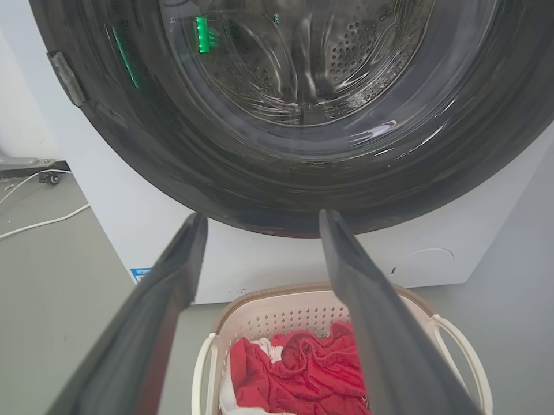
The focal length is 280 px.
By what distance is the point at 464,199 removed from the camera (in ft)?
1.318

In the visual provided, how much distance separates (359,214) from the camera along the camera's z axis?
0.342 meters

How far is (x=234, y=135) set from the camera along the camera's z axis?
32.9cm

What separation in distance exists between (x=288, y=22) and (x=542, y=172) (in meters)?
0.996

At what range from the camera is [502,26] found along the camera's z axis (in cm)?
24.2

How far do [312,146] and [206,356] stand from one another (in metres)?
0.287

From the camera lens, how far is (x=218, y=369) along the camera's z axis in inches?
13.94

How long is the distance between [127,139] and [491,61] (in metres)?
0.363

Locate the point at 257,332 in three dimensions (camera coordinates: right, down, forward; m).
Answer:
(-0.031, 0.187, 0.430)

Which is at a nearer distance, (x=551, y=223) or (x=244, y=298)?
(x=244, y=298)

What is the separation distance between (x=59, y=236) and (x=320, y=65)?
0.806m

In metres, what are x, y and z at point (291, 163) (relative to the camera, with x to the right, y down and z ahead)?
(0.017, -0.052, 0.335)

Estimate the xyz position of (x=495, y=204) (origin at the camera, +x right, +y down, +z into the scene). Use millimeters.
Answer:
(323, -5, 413)

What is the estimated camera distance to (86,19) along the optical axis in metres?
0.218

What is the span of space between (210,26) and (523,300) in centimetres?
71.3

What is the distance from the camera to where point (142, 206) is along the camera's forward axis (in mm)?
376

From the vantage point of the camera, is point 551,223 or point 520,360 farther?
point 551,223

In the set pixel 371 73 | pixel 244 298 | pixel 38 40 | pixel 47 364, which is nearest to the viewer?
pixel 38 40

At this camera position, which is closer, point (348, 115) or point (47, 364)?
point (348, 115)

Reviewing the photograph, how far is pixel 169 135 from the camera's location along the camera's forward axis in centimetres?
28.6

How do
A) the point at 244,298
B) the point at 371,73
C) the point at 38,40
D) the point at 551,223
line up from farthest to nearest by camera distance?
1. the point at 551,223
2. the point at 244,298
3. the point at 371,73
4. the point at 38,40

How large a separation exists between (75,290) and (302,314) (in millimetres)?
513

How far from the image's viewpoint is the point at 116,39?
0.235m
